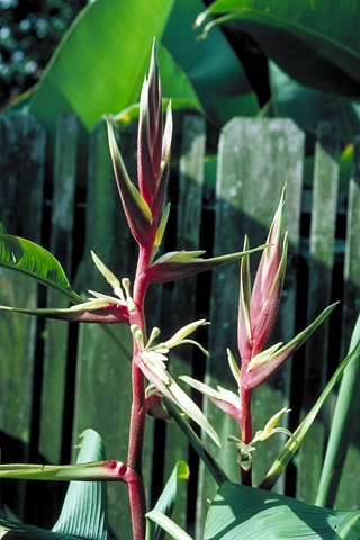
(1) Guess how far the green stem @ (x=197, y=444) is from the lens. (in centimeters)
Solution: 83.3cm
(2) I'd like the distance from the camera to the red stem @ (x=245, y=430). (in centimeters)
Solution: 84.5cm
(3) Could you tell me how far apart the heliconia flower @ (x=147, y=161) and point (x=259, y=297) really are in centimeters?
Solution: 16.3cm
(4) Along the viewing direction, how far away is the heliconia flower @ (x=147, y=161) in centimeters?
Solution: 80.5cm
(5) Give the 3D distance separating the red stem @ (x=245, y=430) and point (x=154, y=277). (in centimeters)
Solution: 16.6cm
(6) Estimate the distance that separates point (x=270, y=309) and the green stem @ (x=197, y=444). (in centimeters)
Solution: 14.0cm
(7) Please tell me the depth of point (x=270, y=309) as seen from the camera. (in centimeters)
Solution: 83.0cm
